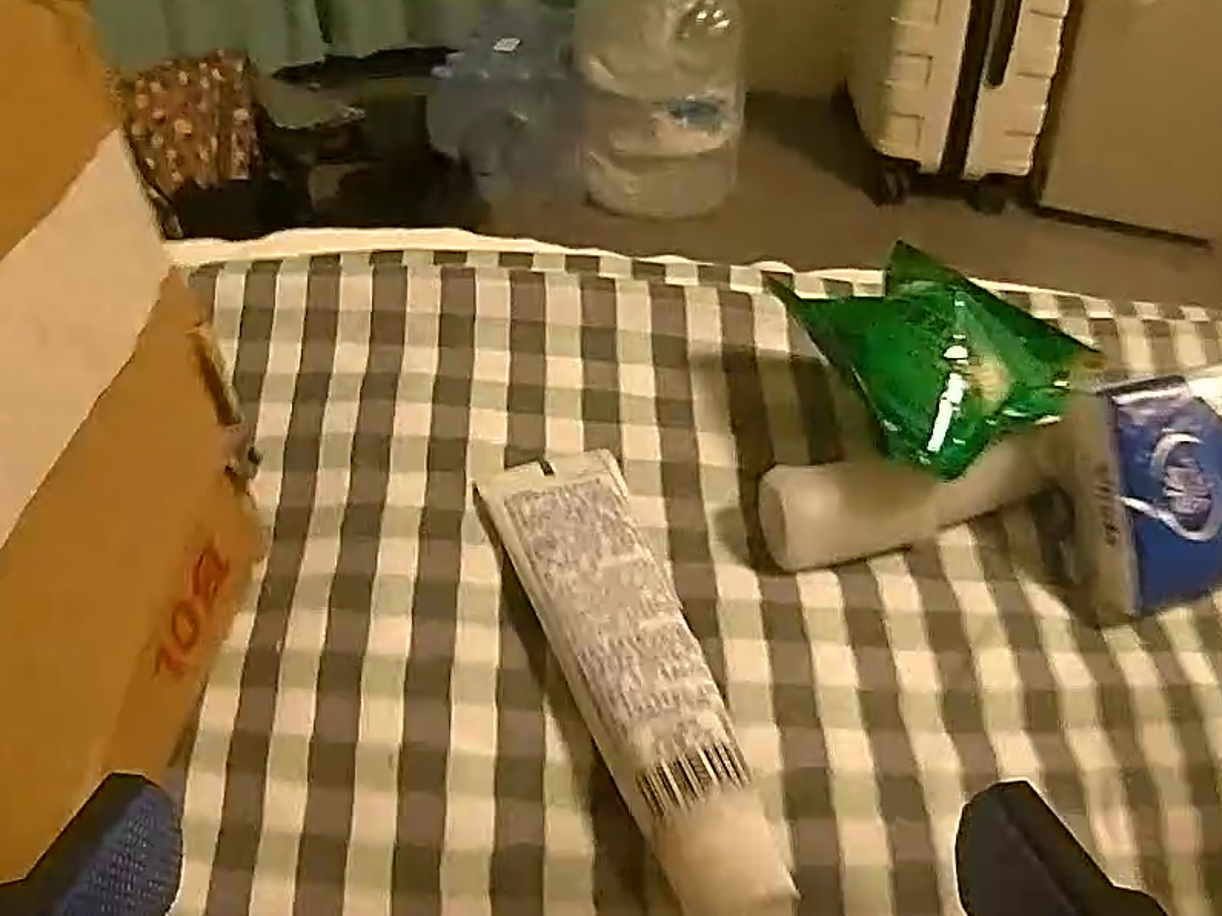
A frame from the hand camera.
If you need the longer item, which of the white tube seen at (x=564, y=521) or the white bottle seen at (x=658, y=36) should you not choose?
=> the white tube
In a depth visualization where nearer surfaces are drawn brighter, which would appear darker, the white bottle seen at (x=658, y=36) or the white tube?
=> the white bottle
If a depth map placed the white tube at the distance where the white bottle seen at (x=658, y=36) really is, would the mapped distance for the white tube be too high or too low?
=> too high
If the robot must leave behind whichever item appears nearer the bottom of the photo, which of the white bottle seen at (x=658, y=36) or the white tube does it take?
=> the white bottle
